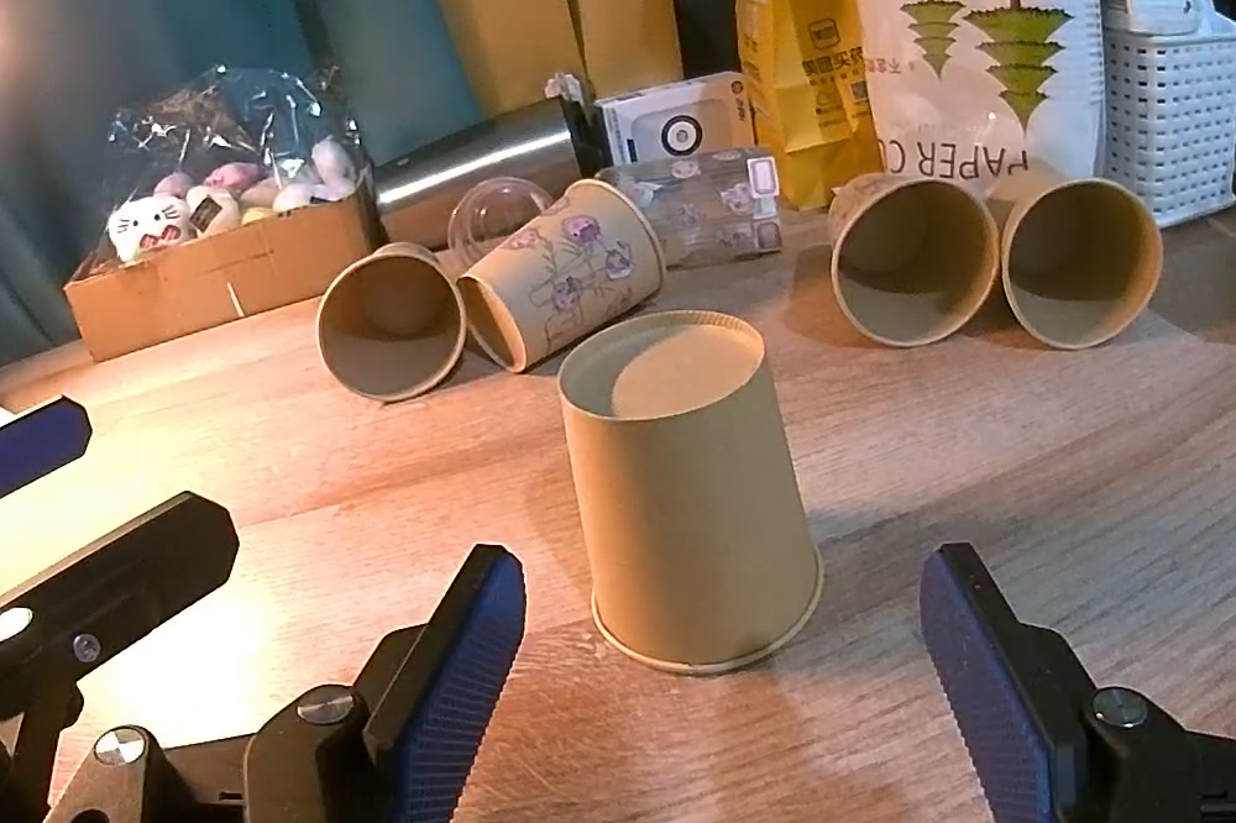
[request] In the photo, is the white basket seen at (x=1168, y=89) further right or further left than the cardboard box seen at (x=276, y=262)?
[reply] Right.
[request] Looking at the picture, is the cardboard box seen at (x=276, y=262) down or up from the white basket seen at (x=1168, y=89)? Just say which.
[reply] Down.
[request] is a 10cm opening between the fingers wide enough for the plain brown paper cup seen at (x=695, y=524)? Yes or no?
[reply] Yes.
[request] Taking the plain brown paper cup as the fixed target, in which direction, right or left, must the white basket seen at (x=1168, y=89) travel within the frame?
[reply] Left.
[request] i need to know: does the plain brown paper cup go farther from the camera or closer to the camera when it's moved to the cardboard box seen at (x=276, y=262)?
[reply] Farther.
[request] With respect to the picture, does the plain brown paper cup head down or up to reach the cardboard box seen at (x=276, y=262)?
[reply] Up.
